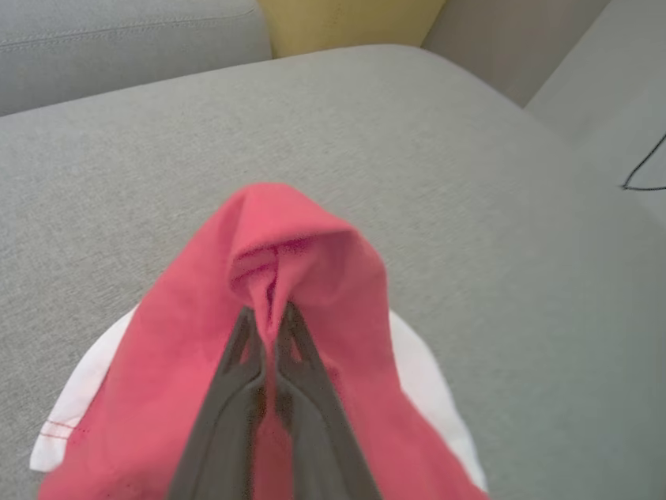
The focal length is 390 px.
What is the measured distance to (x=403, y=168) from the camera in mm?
335

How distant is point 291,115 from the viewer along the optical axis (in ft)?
1.099

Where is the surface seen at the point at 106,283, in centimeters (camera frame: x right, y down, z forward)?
(-11.4, 1.6, 17.9)

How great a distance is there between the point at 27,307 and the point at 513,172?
1.336 ft

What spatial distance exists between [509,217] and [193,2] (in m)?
0.458

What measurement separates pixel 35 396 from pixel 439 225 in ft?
0.897

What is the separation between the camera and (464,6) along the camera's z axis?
2.494 feet

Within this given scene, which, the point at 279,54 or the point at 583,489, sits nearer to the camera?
the point at 583,489

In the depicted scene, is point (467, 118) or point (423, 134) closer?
point (423, 134)

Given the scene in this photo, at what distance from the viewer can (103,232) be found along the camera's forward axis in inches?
7.76

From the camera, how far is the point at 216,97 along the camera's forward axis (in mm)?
327

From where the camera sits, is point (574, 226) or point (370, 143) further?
point (574, 226)

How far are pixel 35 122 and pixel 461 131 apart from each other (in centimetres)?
37.7

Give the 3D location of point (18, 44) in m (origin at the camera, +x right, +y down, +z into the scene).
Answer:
(-0.315, -0.211, 0.350)

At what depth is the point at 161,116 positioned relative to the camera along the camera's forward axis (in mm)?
285

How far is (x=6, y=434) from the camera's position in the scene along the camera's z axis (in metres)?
0.126

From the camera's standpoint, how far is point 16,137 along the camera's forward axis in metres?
0.229
